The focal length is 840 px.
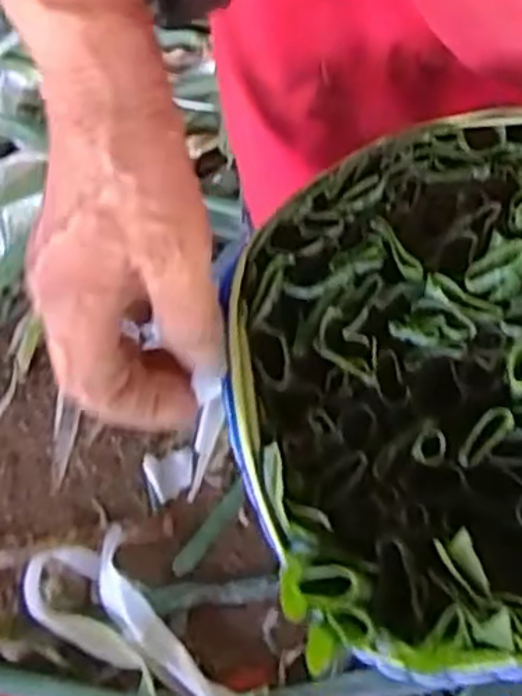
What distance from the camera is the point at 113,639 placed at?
0.978 m

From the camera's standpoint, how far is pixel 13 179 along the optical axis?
113.1 cm

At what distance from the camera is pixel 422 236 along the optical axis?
398 mm

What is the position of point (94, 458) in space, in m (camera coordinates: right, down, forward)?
(-0.189, 0.129, 1.065)

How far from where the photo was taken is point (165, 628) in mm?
959

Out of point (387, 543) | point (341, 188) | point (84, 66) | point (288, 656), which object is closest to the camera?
point (84, 66)

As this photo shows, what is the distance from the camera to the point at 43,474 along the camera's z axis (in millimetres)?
1072

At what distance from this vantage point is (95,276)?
0.325 m

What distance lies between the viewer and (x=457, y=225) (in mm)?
393

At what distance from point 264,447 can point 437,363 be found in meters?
0.089

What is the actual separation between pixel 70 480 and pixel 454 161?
76.8 cm

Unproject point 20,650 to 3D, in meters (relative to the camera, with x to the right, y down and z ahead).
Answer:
(-0.245, 0.318, 0.971)

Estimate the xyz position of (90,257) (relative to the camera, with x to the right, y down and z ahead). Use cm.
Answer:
(-6.0, -3.4, 32.2)

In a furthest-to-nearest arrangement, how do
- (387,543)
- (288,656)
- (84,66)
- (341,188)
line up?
(288,656) → (341,188) → (387,543) → (84,66)

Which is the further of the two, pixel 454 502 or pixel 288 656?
pixel 288 656

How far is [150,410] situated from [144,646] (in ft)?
2.116

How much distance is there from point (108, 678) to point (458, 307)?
73.9cm

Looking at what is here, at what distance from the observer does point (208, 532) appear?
1004 millimetres

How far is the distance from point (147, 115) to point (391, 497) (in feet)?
0.603

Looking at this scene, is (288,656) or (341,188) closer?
(341,188)

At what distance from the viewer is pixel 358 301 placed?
390 millimetres

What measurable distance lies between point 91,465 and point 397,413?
0.742 metres
